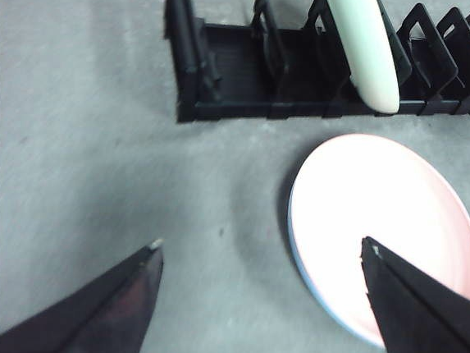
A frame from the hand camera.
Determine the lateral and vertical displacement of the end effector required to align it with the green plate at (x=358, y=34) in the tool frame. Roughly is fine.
Right: 7 centimeters; up: 6 centimeters.
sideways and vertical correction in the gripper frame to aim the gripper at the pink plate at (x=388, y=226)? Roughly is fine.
Right: 13 centimeters; down: 12 centimeters.
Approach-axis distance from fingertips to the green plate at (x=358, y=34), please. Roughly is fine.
20 centimeters.
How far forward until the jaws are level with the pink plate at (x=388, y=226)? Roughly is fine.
22 centimeters.
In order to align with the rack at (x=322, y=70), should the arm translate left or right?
Right.
